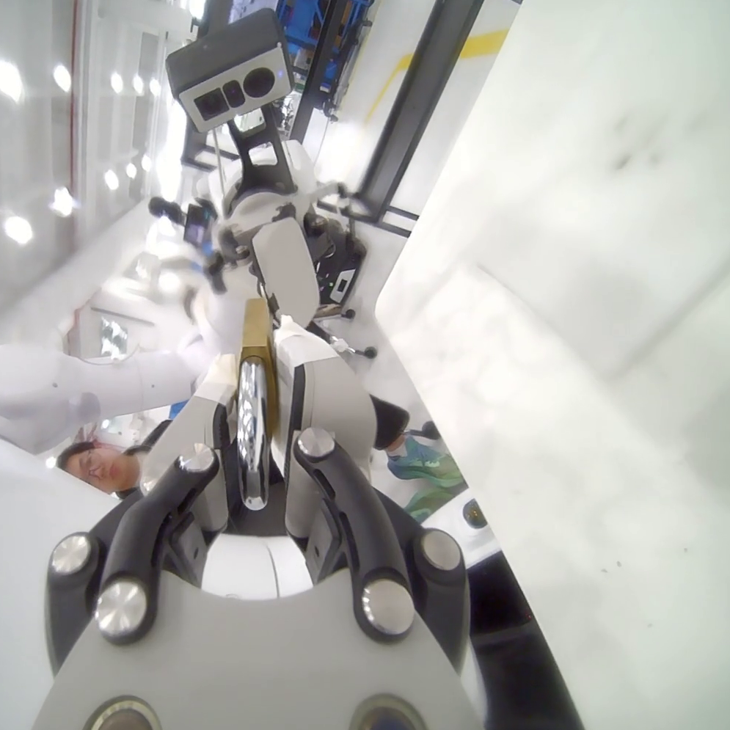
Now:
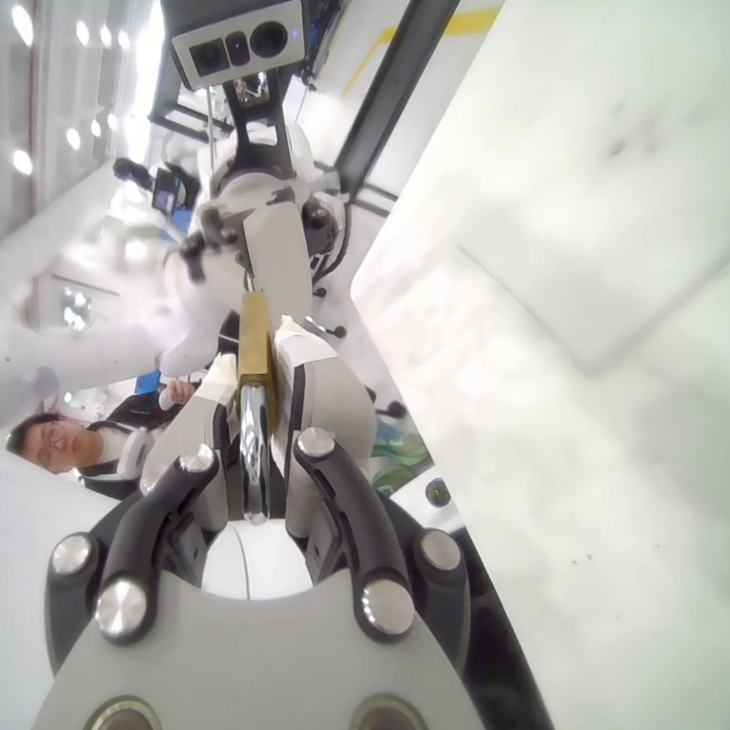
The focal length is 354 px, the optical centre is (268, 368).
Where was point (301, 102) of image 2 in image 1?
[324, 132]
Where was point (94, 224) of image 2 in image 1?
[131, 260]
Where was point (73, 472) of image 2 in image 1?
[112, 495]
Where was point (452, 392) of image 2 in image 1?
[476, 404]
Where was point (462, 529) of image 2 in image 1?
[499, 552]
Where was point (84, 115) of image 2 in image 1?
[120, 159]
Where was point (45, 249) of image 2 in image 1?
[86, 284]
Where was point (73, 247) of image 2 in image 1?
[112, 281]
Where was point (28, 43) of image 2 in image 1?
[68, 96]
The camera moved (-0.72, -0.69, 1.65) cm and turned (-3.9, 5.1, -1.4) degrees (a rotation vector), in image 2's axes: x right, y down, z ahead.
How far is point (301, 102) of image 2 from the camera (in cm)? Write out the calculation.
Same point in image 1: (324, 132)
Lens distortion: too large to triangulate
Estimated depth ~ 331.9 cm
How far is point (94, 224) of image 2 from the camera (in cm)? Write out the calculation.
Same point in image 1: (131, 260)
Lens distortion: small
Corrected for the turn = (131, 260) rotated by (3.9, -5.1, 1.4) degrees = (93, 224)
Shift in x = 93 - 94 = -1 px, too small to triangulate
Estimated depth ~ 480.7 cm
